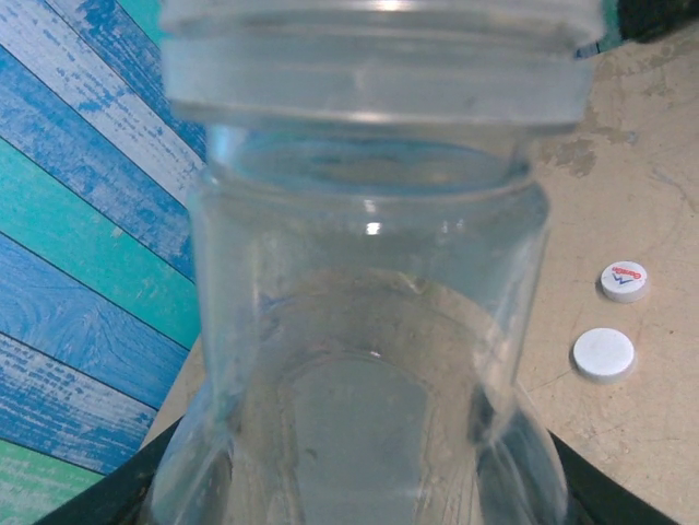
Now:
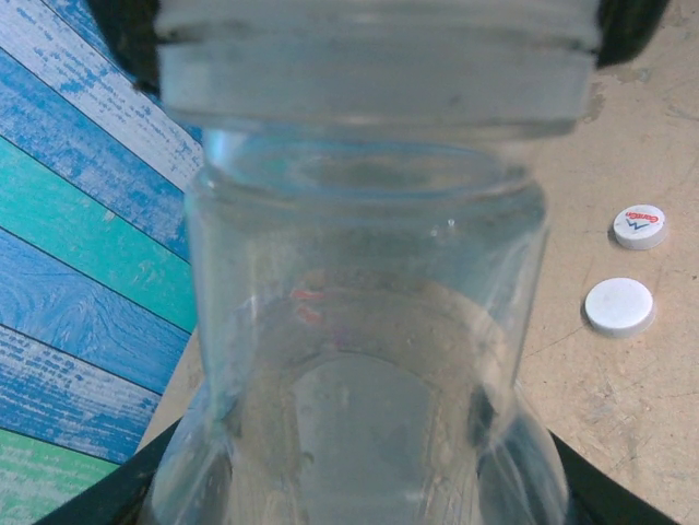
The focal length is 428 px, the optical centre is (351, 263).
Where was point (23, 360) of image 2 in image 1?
[26, 371]
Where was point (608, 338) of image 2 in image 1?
[593, 383]
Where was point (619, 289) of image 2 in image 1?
[605, 338]
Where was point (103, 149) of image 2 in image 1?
[115, 167]
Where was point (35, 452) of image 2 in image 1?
[32, 463]
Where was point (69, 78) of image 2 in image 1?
[88, 97]
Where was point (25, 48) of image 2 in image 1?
[48, 68]
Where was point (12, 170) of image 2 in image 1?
[28, 184]
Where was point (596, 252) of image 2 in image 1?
[585, 301]
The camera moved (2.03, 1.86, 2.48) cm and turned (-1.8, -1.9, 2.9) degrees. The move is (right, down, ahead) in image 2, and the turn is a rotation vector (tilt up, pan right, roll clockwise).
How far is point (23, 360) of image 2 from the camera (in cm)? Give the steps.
In image 1: (26, 371)
Lens distortion: small
Corrected for the turn = (26, 371) rotated by (1.8, 1.9, -2.9) degrees = (56, 370)
Shift in x = 56 - 23 = 33 px
Pixels from centre = 56 - 351 = -295 px
Depth = (focal length * move right - pixels from centre * move ahead) / shift = (428 * 2.03 - (-295) * 2.48) / 33 = (868.84 - (-731.6)) / 33 = 1600.44 / 33 = 48.5 cm
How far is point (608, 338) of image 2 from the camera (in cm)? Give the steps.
In image 1: (593, 383)
Lens distortion: small
Corrected for the turn = (593, 383) rotated by (1.8, 1.9, -2.9) degrees = (616, 358)
Shift in y = 358 - 338 = 20 px
Pixels from centre = 358 - 263 = 95 px
Depth = (focal length * move down - pixels from centre * move ahead) / shift = (428 * 1.86 - 95 * 2.48) / 20 = (796.08 - 235.6) / 20 = 560.48 / 20 = 28.0 cm
